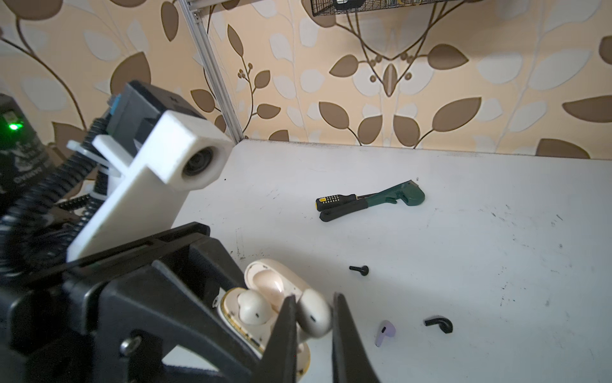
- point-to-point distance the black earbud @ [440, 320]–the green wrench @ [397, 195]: 234 mm
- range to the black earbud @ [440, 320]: 286 mm
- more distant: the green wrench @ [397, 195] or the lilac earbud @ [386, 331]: the green wrench
